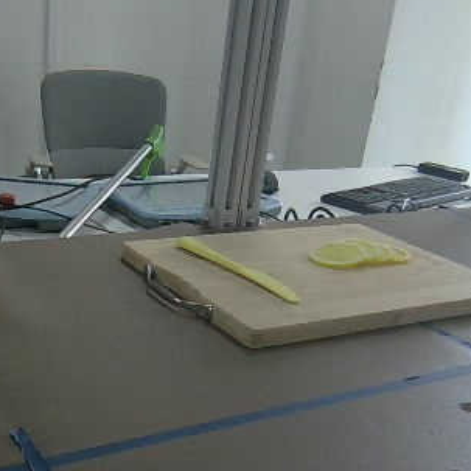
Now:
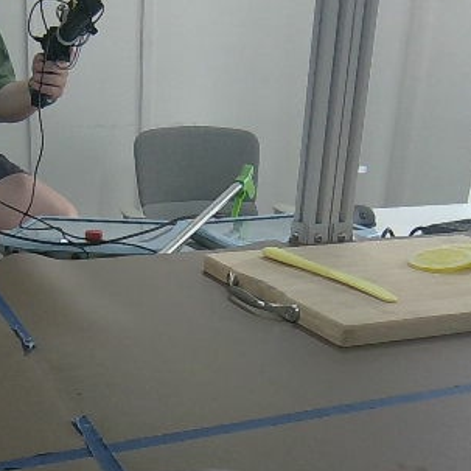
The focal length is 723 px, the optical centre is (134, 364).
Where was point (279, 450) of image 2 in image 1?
[198, 461]
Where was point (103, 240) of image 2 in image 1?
[16, 204]
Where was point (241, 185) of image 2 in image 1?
[151, 146]
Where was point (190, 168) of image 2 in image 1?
[98, 115]
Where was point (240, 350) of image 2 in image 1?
[159, 352]
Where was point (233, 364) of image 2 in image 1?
[154, 368]
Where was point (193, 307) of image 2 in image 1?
[114, 301]
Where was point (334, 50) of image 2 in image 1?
[248, 44]
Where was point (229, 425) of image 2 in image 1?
[153, 435]
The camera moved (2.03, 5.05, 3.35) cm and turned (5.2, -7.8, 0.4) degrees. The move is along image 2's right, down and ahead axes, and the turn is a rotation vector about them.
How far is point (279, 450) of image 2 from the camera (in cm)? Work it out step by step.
In image 1: (198, 461)
Lens distortion: small
Without the rotation = (198, 461) rotated by (-5.2, 7.8, -0.4) degrees = (302, 531)
Disparity in y = 531 - 450 = 81 px
Pixels from centre = 531 - 364 = 167 px
Depth = (focal length * move down - pixels from centre * move ahead) / disparity = (723 * 5.05 - 167 * 3.35) / 81 = (3651.15 - 559.45) / 81 = 3091.7 / 81 = 38.2 cm
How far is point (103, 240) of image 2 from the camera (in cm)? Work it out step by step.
In image 1: (16, 204)
Lens distortion: small
Without the rotation = (16, 204) rotated by (-5.2, 7.8, -0.4) degrees = (116, 274)
Disparity in y = 274 - 240 = 34 px
Pixels from centre = 274 - 364 = -90 px
Depth = (focal length * move down - pixels from centre * move ahead) / disparity = (723 * 5.05 - (-90) * 3.35) / 34 = (3651.15 - (-301.5)) / 34 = 3952.65 / 34 = 116.3 cm
